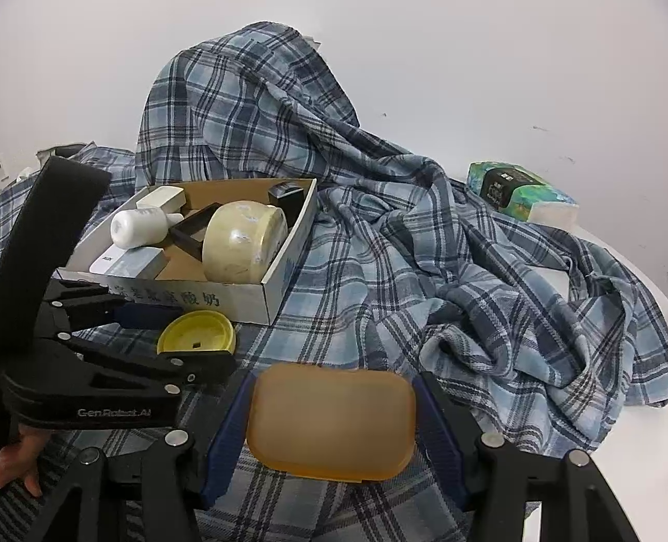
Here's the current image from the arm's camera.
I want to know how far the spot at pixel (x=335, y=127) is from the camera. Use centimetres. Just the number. 31.2
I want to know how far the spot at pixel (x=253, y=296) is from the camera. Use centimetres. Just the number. 20.8
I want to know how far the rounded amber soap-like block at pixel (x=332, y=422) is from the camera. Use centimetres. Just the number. 9.8
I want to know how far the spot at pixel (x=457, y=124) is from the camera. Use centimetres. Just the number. 41.8
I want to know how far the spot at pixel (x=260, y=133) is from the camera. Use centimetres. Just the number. 31.8
